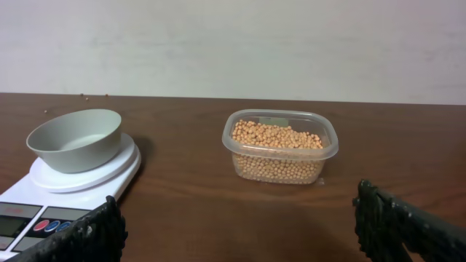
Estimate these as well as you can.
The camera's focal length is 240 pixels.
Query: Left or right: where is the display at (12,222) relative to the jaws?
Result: Left
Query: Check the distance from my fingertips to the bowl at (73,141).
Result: 0.381m
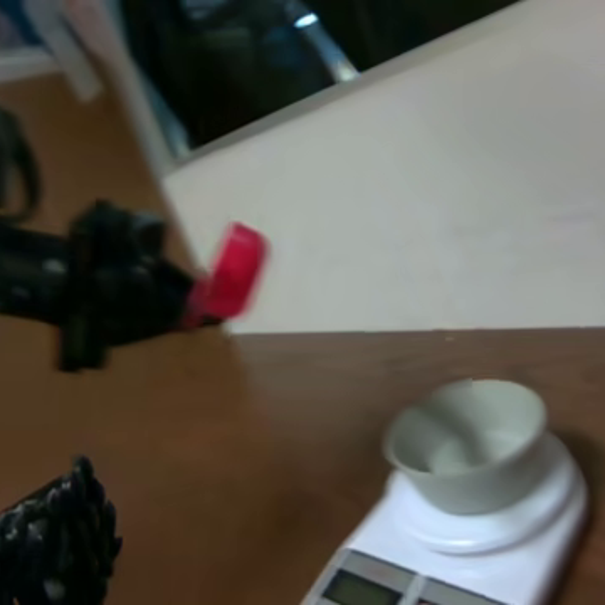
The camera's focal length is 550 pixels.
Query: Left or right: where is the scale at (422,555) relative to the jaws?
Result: Right
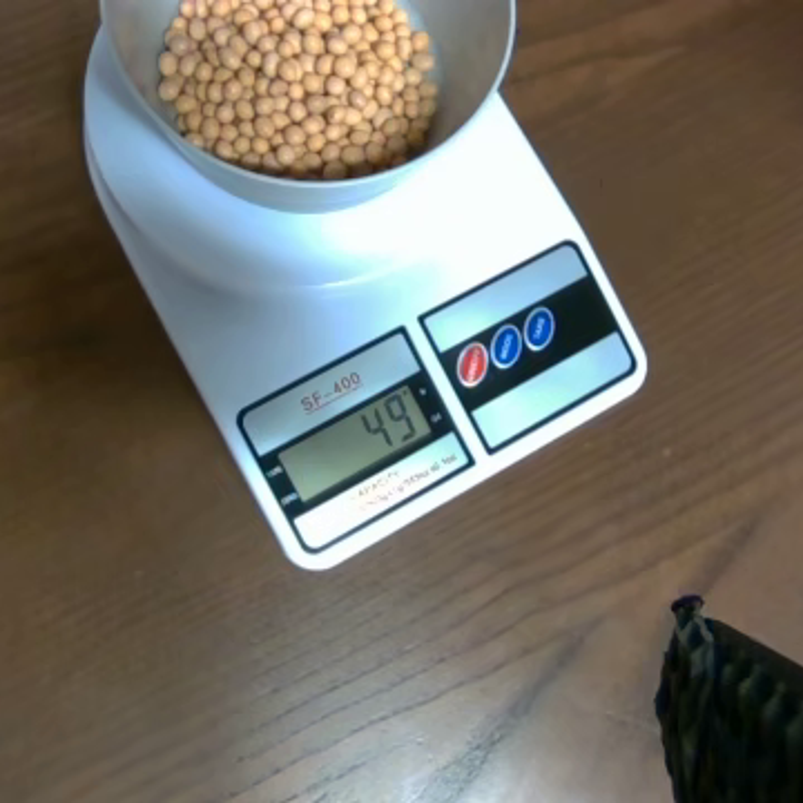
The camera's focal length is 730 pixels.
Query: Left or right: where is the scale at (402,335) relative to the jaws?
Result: Right
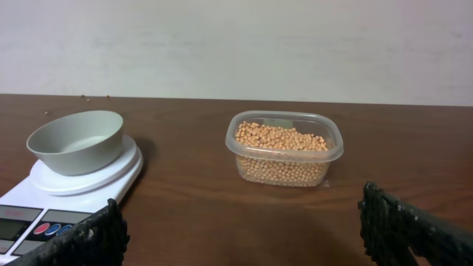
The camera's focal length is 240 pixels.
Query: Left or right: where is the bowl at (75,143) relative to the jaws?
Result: Left
